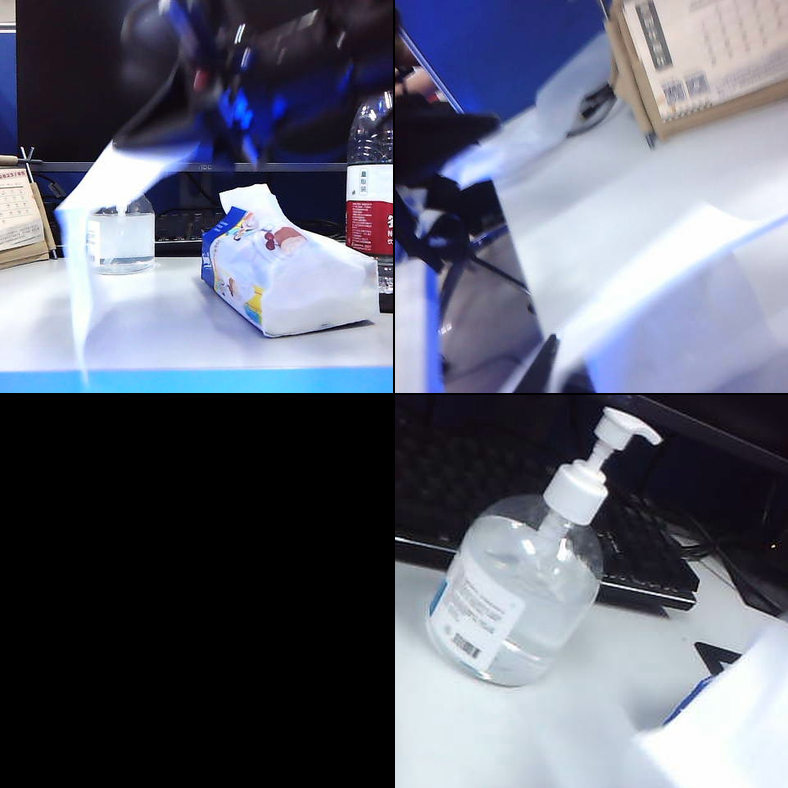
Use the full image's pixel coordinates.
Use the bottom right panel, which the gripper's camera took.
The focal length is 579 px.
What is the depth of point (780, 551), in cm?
69.0
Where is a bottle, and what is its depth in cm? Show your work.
Location: (517, 597)
Edge pixels: (476, 677), (608, 408)
Apparent size = √((608 - 476)² + (677 - 408)²) = 300 px
Physical size ≈ 16.5 cm
Depth = focal length × physical size / apparent size = 579 × 16.5 / 300 = 31.8 cm
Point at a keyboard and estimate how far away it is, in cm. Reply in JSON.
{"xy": [433, 475], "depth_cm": 42.9}
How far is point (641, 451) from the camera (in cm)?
68.4
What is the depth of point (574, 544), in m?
0.319
